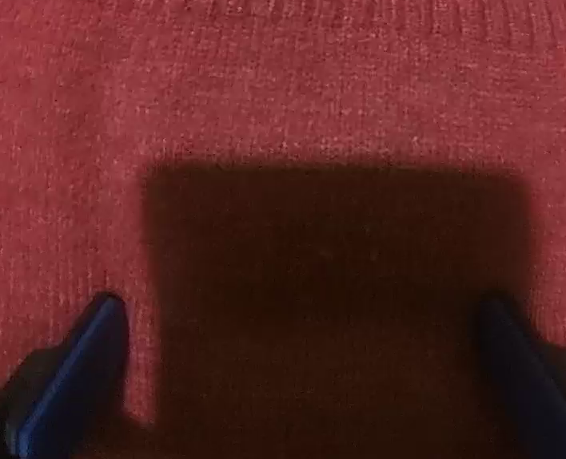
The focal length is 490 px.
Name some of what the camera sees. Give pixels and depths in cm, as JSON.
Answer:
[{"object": "dark red knitted sweater", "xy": [348, 96], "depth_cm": 10.3}]

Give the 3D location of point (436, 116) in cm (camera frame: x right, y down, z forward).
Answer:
(3.4, -2.5, 10.4)

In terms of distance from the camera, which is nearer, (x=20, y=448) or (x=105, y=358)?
(x=20, y=448)

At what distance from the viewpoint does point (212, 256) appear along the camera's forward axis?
9.9cm

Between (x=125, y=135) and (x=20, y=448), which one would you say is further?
(x=125, y=135)

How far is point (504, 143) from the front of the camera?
10.5 centimetres

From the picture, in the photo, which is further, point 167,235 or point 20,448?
point 167,235

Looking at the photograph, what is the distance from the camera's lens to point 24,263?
9.5cm

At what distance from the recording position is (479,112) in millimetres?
105

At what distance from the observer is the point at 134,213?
9.8 centimetres

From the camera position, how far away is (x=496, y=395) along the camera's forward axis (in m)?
0.098

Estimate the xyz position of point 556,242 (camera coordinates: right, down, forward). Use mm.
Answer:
(64, 4, 104)

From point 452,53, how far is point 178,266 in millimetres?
79

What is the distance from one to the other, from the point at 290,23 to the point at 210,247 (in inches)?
2.10

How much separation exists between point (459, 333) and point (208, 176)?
6.3cm

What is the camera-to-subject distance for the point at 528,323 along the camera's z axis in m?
0.091

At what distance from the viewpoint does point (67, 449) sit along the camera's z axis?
7.8cm

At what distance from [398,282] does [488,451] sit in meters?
0.047
